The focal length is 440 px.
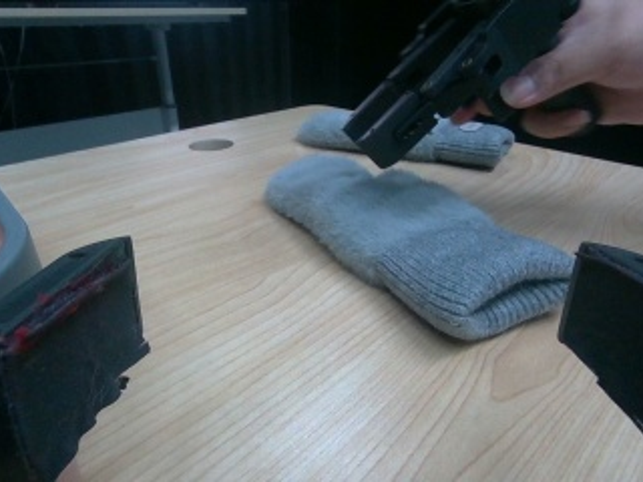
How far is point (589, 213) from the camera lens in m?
0.330

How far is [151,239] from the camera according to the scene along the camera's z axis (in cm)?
28.7

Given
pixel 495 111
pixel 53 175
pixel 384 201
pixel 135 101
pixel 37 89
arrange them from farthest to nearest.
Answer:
pixel 135 101
pixel 37 89
pixel 53 175
pixel 384 201
pixel 495 111

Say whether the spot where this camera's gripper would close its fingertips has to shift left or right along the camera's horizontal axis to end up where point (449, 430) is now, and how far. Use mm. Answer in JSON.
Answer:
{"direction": "right", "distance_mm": 39}

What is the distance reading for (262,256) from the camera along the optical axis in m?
0.270

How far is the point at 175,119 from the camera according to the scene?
3.960ft

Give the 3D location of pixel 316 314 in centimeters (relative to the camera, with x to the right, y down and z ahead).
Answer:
(-0.3, 3.7, 21.9)

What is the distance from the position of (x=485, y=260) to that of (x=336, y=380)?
8.7cm

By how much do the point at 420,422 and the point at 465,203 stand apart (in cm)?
15.6

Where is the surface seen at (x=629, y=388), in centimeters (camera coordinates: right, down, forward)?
(5.4, 2.6, 7.7)

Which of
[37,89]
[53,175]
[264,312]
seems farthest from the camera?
[37,89]

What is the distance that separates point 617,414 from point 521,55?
0.163 m

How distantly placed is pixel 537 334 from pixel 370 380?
8.6cm

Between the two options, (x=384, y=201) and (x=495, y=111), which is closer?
(x=495, y=111)

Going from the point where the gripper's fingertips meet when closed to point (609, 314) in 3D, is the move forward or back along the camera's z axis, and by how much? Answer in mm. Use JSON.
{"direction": "back", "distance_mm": 34}

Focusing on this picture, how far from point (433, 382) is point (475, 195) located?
0.219 meters

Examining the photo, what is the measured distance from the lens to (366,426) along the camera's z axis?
0.522ft

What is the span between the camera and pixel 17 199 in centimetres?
34.9

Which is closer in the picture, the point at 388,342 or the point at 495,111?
the point at 388,342

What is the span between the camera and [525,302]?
204mm

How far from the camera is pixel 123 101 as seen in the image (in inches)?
46.48

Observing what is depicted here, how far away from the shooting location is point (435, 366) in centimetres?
18.6

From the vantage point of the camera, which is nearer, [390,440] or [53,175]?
[390,440]

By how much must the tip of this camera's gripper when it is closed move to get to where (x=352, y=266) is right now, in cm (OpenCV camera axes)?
(1.1, 0.7, 13.2)

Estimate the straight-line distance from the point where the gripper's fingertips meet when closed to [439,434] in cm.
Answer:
8.3

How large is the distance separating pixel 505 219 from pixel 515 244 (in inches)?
4.51

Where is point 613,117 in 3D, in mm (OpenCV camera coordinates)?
(169, -72, 256)
